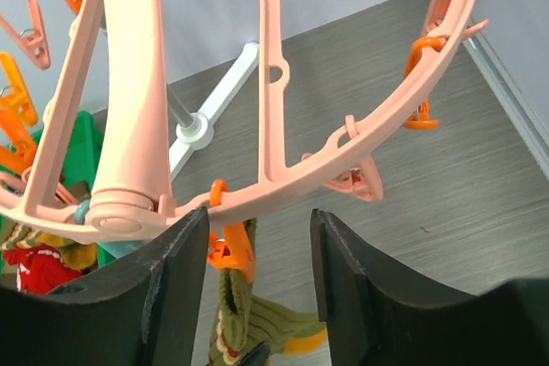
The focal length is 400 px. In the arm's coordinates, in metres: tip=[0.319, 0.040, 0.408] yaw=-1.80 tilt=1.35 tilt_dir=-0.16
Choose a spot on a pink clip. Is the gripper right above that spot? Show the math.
Pink clip: at (34, 44)
Spot straight below the gripper: (354, 324)
Error right in the picture ~ -0.205 m
Error up in the picture ~ 0.182 m
Picture right, in the arm's axes = (cos(yaw), sin(yaw)) = (cos(-1.80), sin(-1.80)) = (-0.227, -0.974)
Picture up, in the arm's axes = (-sin(yaw), cos(yaw)) = (0.974, -0.227)
Move = error right * picture right + error up * picture up = -0.205 * (-0.227, -0.974) + 0.182 * (0.974, -0.227) = (0.224, 0.158) m
Target = tip + move = (0.319, 0.040) + (0.224, 0.158) = (0.543, 0.198) m
Length of the move = sqrt(0.224**2 + 0.158**2) = 0.274 m
Lined up (within 0.02 m)? 0.274 >= 0.02, so no
